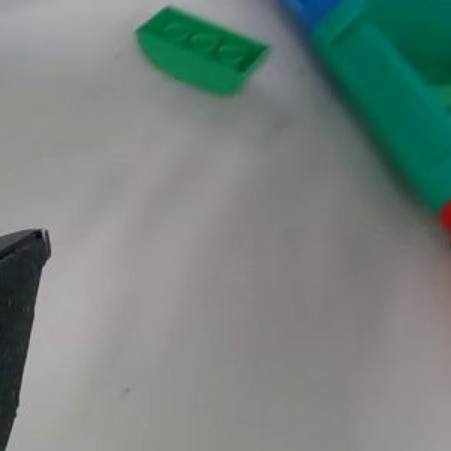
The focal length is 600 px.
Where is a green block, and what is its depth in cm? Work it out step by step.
Pixel: (212, 57)
Opposite edges: (138, 28), (248, 73)
Span in pixels = √((248 - 138)² + (73 - 28)²) = 119 px
Actual span ≈ 5.8 cm
Depth = focal length · actual span / span in pixels = 600 · 5.8 / 119 = 29.2 cm
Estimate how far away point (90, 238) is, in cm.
25.0
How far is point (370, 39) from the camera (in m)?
0.27
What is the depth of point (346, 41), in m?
0.28
